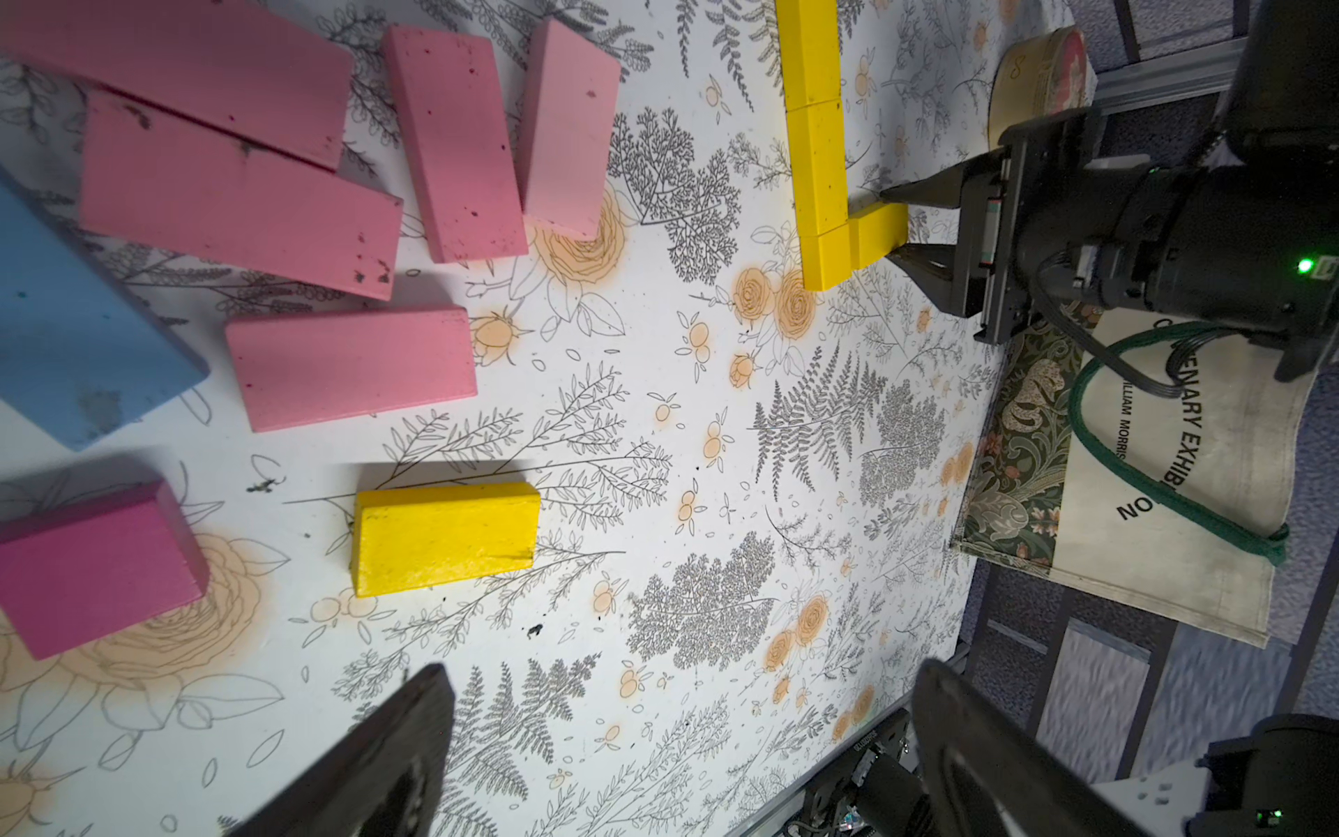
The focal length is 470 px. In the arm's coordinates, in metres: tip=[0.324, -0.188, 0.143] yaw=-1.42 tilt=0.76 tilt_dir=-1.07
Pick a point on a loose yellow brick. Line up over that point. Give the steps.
Loose yellow brick: at (446, 537)
Where the gripper would land: (484, 510)
Error right in the image: about -0.013 m
Error up in the image: about -0.006 m
Image right, in the arm's axes = (cos(yaw), sin(yaw)) = (cos(-1.42), sin(-1.42)) = (0.150, -0.989)
Image up, in the arm's axes = (-sin(yaw), cos(yaw)) = (0.989, 0.150)
Move = error right * image right + error up * image up = -0.013 * (0.150, -0.989) + (-0.006) * (0.989, 0.150) = (-0.008, 0.012) m
Goal = tip + move = (0.324, -0.188) + (-0.008, 0.012) = (0.316, -0.176) m
Length of the move = sqrt((-0.008)^2 + 0.012^2) = 0.014 m
Lined up already (within 0.02 m)? 0.014 < 0.02, so yes
